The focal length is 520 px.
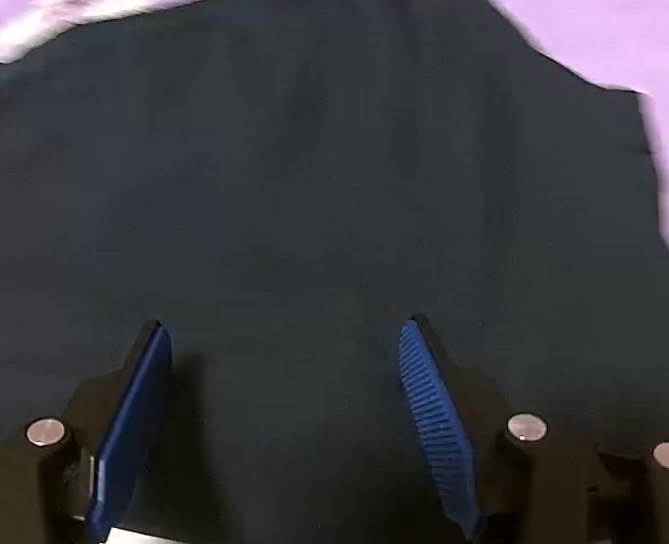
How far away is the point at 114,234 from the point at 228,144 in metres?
0.06

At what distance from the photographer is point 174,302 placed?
16.2cm

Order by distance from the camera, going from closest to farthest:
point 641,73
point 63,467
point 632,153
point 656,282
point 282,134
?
point 63,467
point 656,282
point 632,153
point 282,134
point 641,73

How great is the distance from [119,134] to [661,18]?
33.2 cm

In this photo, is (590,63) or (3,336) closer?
(3,336)

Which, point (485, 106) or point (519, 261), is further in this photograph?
point (485, 106)

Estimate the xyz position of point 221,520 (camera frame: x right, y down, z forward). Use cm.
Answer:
(-2.8, 6.6, 12.1)

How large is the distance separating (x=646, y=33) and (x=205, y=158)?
0.27 m

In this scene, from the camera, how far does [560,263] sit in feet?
0.46

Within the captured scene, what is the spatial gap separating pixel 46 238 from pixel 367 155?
0.14 metres

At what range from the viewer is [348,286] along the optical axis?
0.15m

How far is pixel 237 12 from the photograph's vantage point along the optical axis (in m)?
0.29

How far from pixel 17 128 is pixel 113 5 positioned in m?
0.24

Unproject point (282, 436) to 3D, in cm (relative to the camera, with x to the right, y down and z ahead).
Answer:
(-1.3, 4.3, 13.0)

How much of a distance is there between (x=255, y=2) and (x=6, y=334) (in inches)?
9.78

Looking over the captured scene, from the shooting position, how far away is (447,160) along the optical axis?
0.548ft

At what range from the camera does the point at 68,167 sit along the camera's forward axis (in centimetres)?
21.4

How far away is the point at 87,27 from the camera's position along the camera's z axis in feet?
1.09

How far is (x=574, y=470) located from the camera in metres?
0.07

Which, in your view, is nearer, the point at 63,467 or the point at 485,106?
the point at 63,467

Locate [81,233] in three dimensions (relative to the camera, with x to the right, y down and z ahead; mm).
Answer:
(-100, -13, 187)

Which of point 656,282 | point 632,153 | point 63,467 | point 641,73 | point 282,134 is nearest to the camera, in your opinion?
point 63,467

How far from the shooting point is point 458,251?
5.91 inches
